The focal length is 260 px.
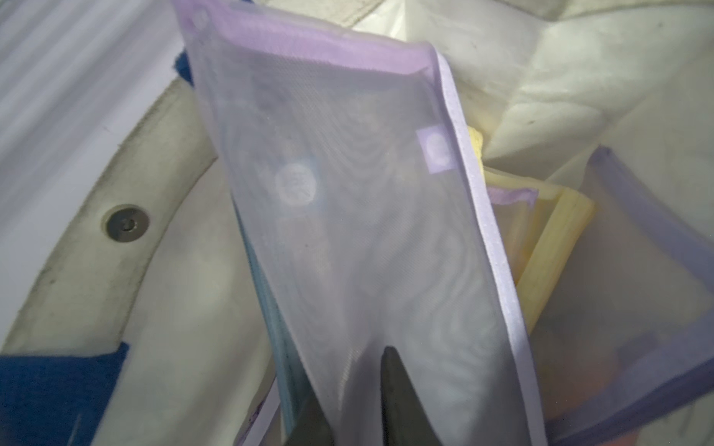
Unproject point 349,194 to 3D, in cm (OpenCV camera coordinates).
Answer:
(-0.3, -1.2, 11.0)

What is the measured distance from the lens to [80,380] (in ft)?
0.30

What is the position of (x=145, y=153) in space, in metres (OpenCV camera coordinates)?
(-0.081, -0.025, 0.097)

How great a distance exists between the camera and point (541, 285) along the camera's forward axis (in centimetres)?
14.6

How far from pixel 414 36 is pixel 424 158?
57mm

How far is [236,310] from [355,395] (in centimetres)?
10.1

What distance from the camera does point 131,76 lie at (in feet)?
0.64

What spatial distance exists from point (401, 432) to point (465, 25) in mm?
137

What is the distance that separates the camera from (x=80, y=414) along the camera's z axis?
0.09 m

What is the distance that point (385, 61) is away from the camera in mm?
123

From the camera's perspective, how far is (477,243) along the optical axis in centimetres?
12.7

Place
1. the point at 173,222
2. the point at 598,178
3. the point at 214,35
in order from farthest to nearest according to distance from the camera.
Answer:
the point at 598,178 → the point at 173,222 → the point at 214,35

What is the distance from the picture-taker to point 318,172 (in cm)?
10.5

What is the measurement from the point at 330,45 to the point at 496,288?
12.9cm

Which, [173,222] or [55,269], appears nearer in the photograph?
[55,269]

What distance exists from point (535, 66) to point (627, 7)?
2.8 centimetres

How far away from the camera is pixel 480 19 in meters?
0.10

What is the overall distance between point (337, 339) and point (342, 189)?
0.178 feet

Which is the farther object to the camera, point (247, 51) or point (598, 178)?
point (598, 178)

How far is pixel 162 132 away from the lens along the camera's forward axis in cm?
9.8

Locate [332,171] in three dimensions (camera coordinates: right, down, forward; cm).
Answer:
(-1.0, -2.0, 10.8)

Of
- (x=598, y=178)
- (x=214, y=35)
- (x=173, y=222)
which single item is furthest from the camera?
(x=598, y=178)
